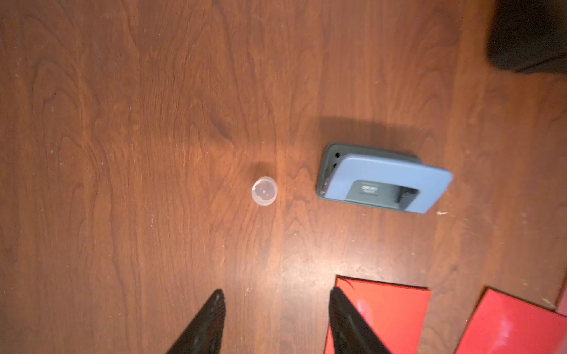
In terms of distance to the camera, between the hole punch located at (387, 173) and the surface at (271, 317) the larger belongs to the surface at (271, 317).
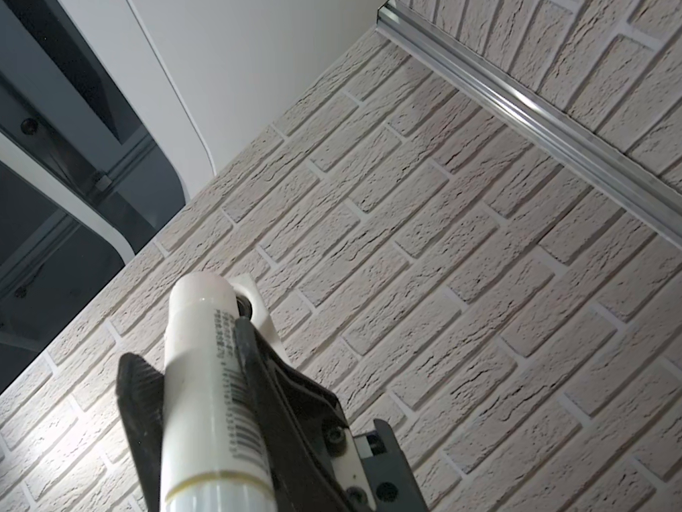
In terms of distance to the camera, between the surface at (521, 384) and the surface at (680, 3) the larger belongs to the surface at (521, 384).
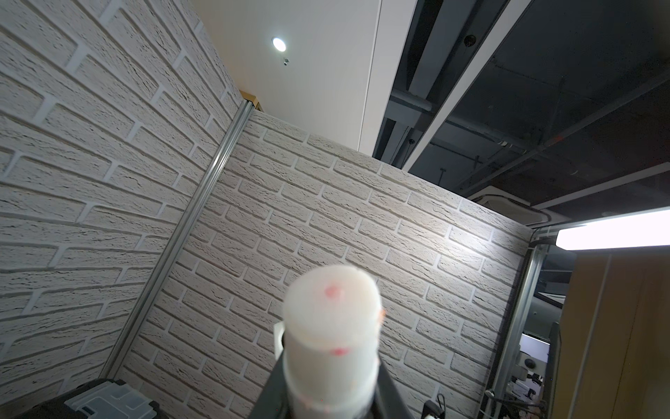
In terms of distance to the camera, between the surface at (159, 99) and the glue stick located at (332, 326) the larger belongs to the surface at (159, 99).
